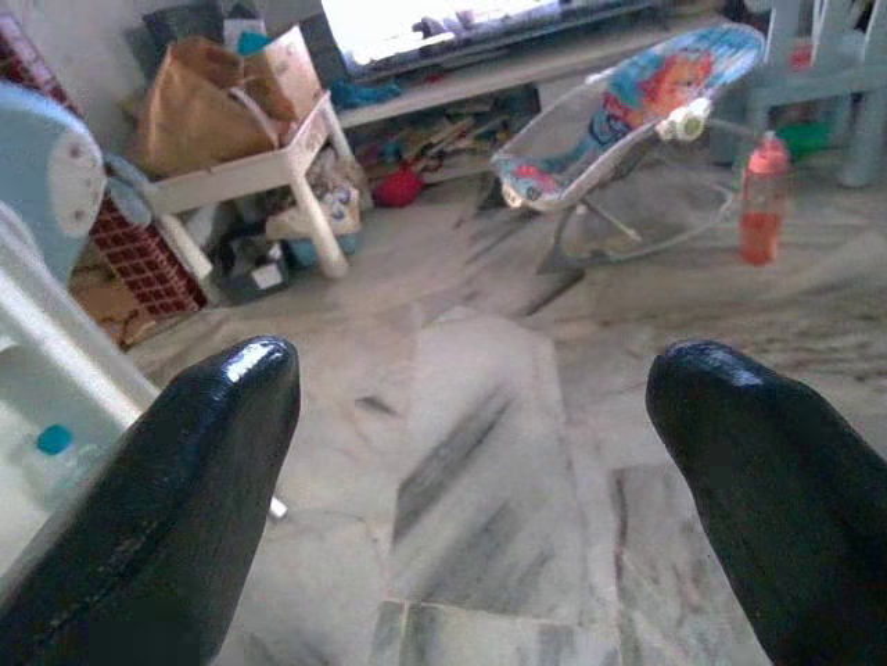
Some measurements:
The camera sees the bottle at <765, 179> at a depth of 1.1 meters.
Lengthwise, the bottle at <765, 179> comes in at around 0.3 meters.
